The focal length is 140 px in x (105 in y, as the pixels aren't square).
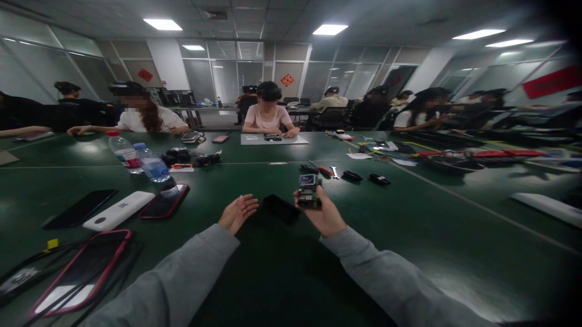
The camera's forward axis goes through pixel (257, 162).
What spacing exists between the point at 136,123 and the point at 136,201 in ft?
4.58

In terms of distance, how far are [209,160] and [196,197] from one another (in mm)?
287

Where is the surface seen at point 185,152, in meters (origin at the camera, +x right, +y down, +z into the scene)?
(-0.391, -0.075, 0.766)

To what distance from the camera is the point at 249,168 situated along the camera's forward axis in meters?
0.68

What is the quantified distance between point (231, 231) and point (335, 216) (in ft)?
0.74

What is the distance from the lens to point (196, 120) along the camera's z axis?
14.525 feet

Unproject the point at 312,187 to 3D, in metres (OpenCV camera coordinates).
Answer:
(0.127, 0.074, 0.321)

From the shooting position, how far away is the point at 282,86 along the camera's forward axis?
5241mm

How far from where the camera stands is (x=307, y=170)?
0.62 meters

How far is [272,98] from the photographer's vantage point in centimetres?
108.9

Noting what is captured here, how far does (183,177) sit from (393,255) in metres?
0.68

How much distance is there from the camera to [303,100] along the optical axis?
4940mm

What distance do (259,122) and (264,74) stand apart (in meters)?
5.41

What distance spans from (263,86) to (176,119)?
939 mm

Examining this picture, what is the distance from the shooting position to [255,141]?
990mm

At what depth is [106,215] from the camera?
1.239 feet

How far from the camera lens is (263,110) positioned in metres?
1.26

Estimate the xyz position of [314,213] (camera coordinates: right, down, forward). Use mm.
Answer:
(123, 143, 303)
